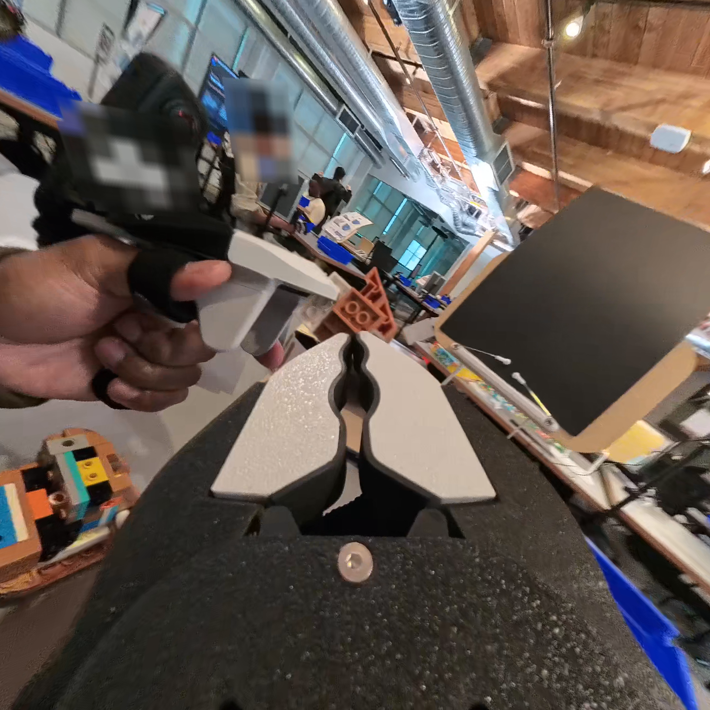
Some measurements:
[INFO] closer to viewer the multicoloured brick model at <57, 495> vs the black panel at <576, 307>: the multicoloured brick model
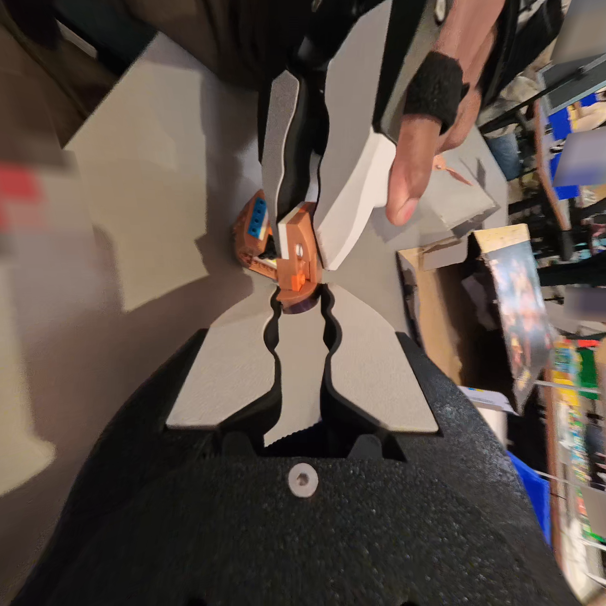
[INFO] closer to viewer the spot at pixel <500, 463> vs the cardboard box at <459, 311>: the spot at pixel <500, 463>
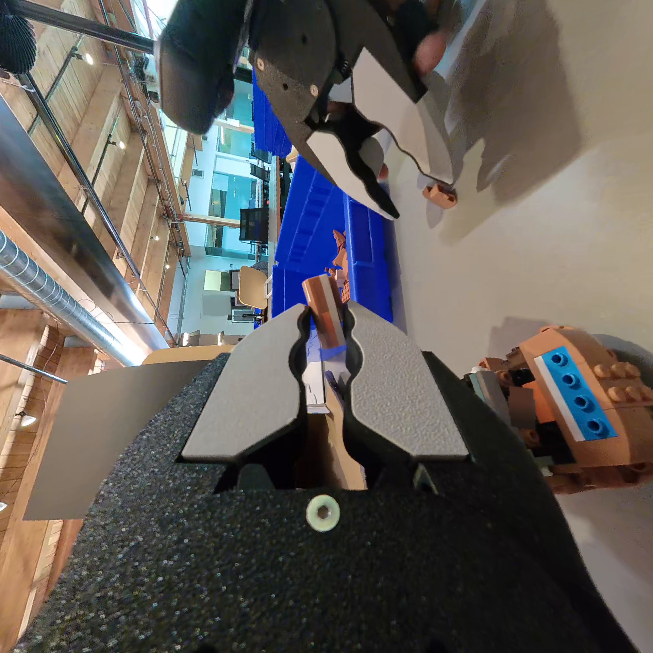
[INFO] closer to viewer the spot at pixel <518, 331> vs the brown plastic bar at <323, 311>: the brown plastic bar at <323, 311>
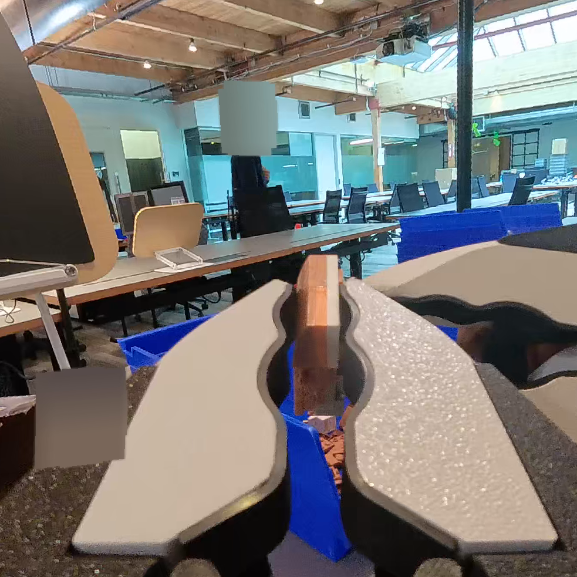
[INFO] closer to viewer the spot at pixel <402, 296> vs the spot at pixel <347, 483>: the spot at pixel <347, 483>
